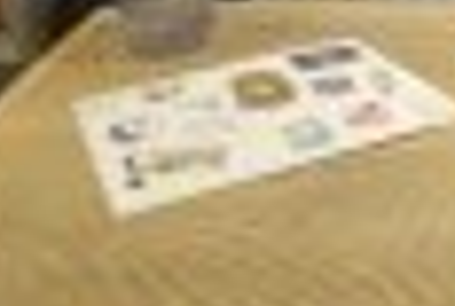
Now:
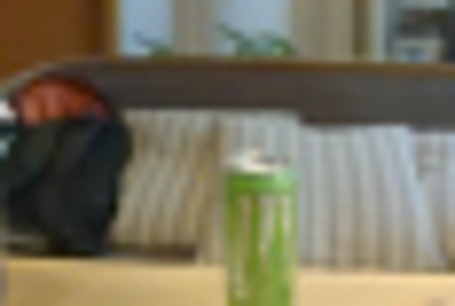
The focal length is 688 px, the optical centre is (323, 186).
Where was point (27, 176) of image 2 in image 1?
out of view
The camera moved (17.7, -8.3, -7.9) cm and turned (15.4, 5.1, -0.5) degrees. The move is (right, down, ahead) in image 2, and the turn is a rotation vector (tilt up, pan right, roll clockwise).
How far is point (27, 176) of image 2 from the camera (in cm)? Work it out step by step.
Match in image 1: out of view, so can't triangulate
Depth ≈ 134.5 cm
